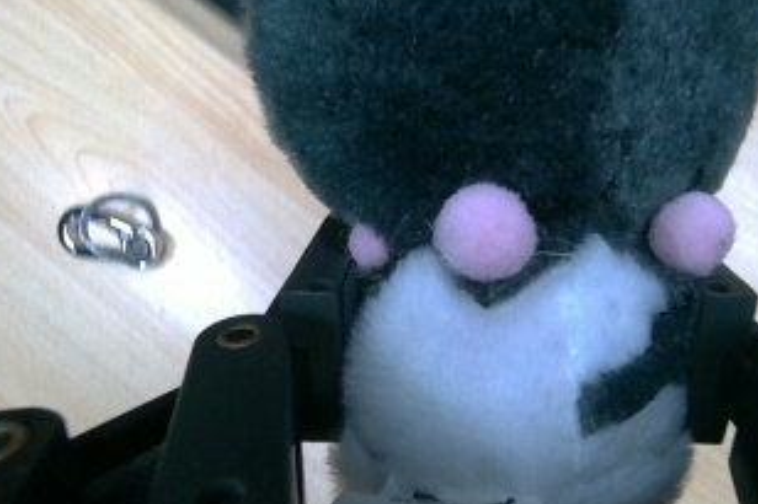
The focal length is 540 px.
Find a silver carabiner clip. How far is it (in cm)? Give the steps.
Position in the image: (111, 232)
Edges: (62, 216), (163, 237)
Apparent size = sqrt((163 - 62)^2 + (237 - 216)^2) = 103 px
Real size ≈ 4.8 cm
Distance from the camera = focal length * real size / apparent size = 540 * 4.8 / 103 = 25.2 cm
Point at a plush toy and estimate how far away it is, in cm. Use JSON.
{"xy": [510, 72], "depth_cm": 5.9}
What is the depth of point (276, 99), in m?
0.065
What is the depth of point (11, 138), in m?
0.251
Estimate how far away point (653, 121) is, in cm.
6.4
